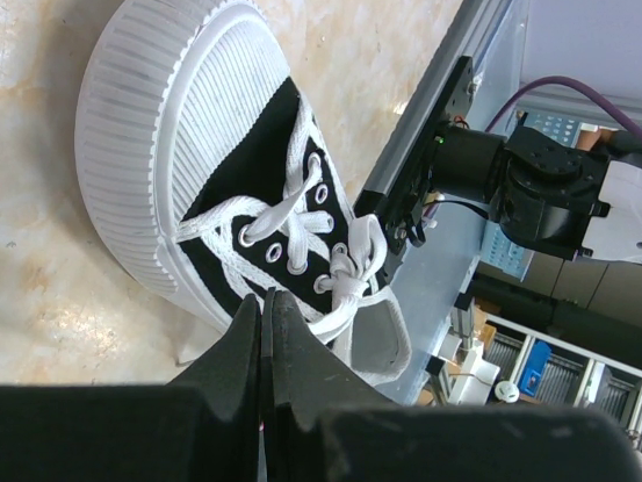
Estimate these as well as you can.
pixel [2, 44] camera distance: 13 centimetres.
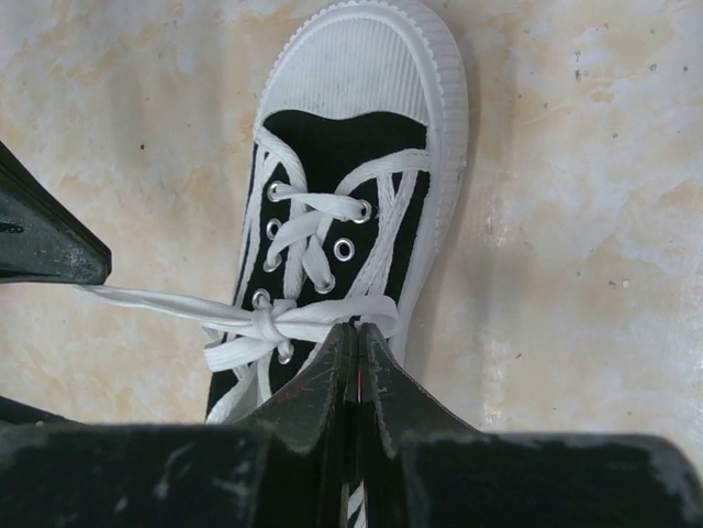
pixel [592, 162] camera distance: 18 centimetres.
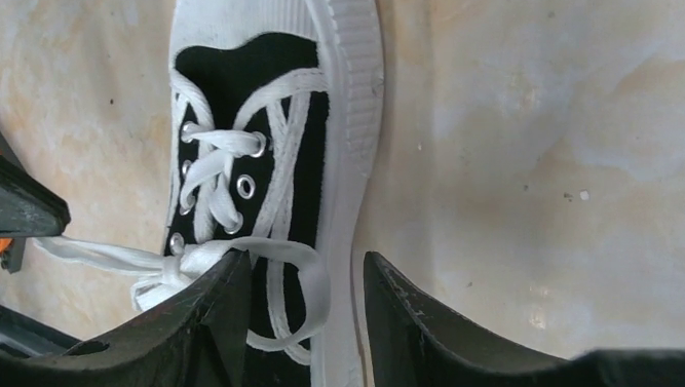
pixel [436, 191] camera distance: 17 centimetres.
